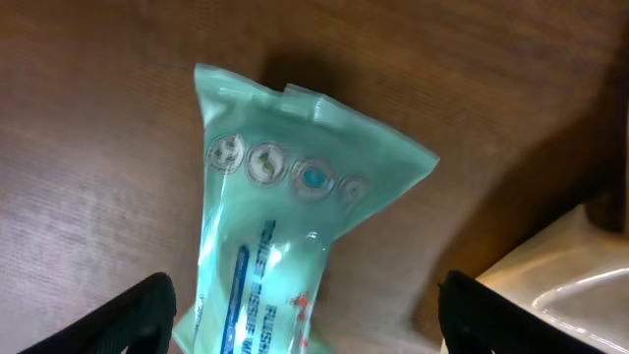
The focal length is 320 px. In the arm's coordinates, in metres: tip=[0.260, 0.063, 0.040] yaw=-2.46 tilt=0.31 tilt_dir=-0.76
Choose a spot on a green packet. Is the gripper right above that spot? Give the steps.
Green packet: pixel (311, 165)
Where the gripper would land: (312, 282)
Offset right in the picture ≈ -0.002 m
Offset up in the picture ≈ 0.036 m
Picture right, in the arm's axes = (cos(yaw), sin(yaw)) = (cos(-2.46), sin(-2.46)) = (-0.777, -0.630)
Picture up, in the arm's axes = (-sin(yaw), cos(yaw)) = (0.630, -0.777)
Move = offset right * picture right + offset up * picture up = -0.002 * (-0.777, -0.630) + 0.036 * (0.630, -0.777) = (0.024, -0.027) m
Target = tip + move = (0.260, 0.063) + (0.024, -0.027) = (0.284, 0.036) m
Distance to move = sqrt(0.024^2 + (-0.027)^2) = 0.036 m
Lined up (within 0.02 m)? 0.036 >= 0.02, so no
